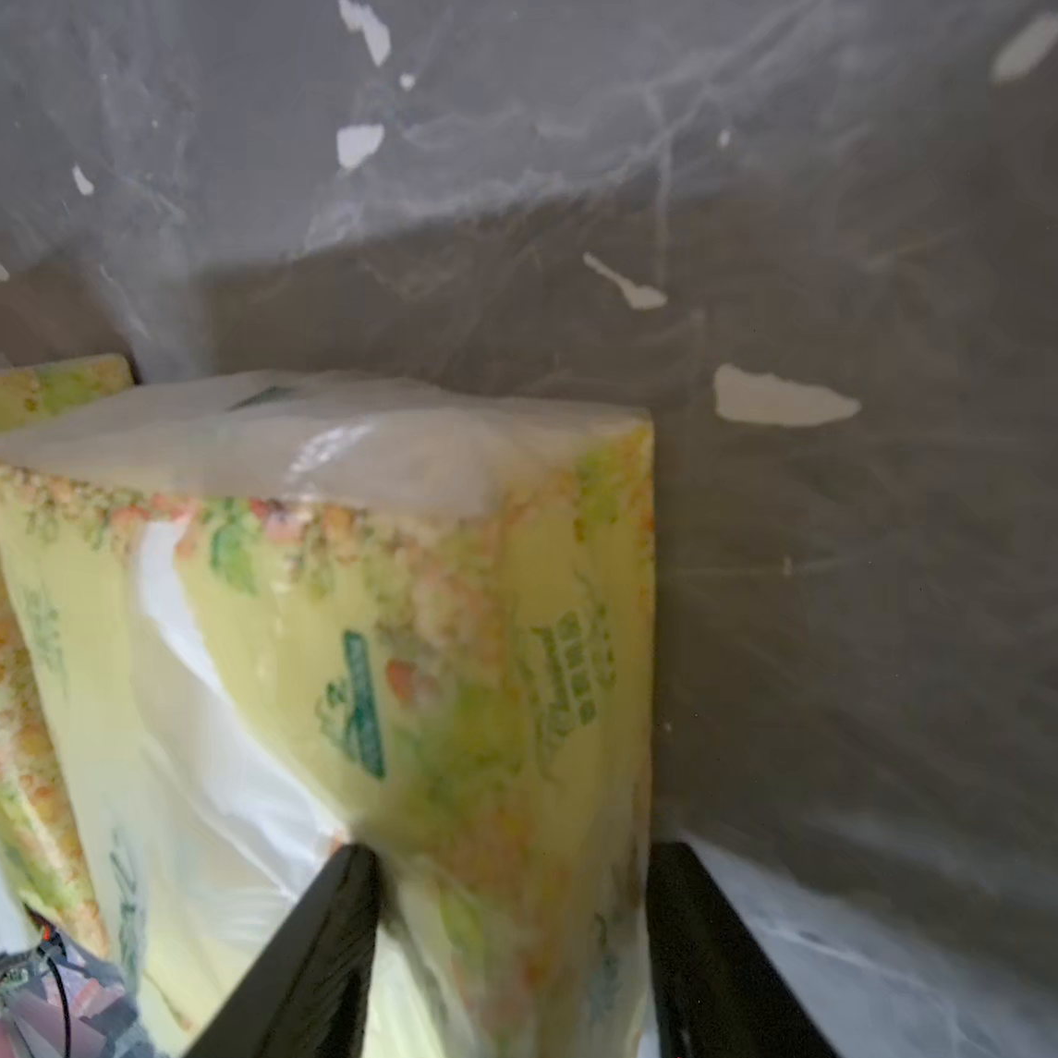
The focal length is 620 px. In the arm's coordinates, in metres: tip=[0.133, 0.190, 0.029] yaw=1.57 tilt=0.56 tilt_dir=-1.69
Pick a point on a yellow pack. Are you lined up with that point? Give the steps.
Yellow pack: at (364, 586)
Spot straight below the gripper: (506, 876)
Offset right in the image ≈ -0.009 m
Offset up in the image ≈ 0.052 m
Image right, in the arm's axes = (cos(yaw), sin(yaw)) = (cos(1.57), sin(1.57)) = (0.001, 1.000)
Image up, in the arm's axes = (-sin(yaw), cos(yaw)) = (-1.000, 0.001)
Move = offset right * image right + offset up * image up = -0.009 * (0.001, 1.000) + 0.052 * (-1.000, 0.001) = (-0.052, -0.009) m
New position = tip + move = (0.133, 0.190) + (-0.052, -0.009) = (0.081, 0.181) m
Length of the move = sqrt((-0.052)^2 + (-0.009)^2) = 0.053 m
Lined up (within 0.02 m)? 0.053 >= 0.02, so no
